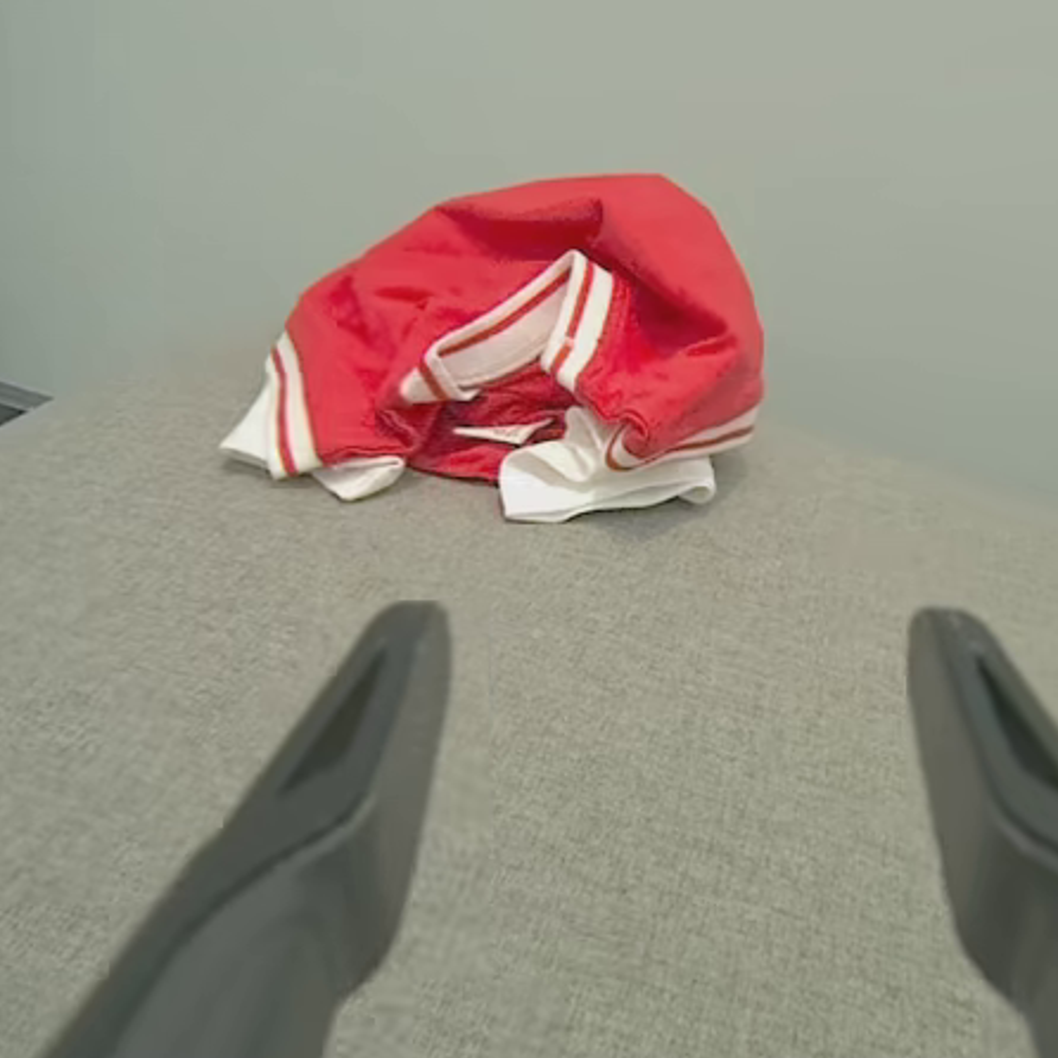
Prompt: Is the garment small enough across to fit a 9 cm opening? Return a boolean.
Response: false

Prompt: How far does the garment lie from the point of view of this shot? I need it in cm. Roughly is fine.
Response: about 41 cm

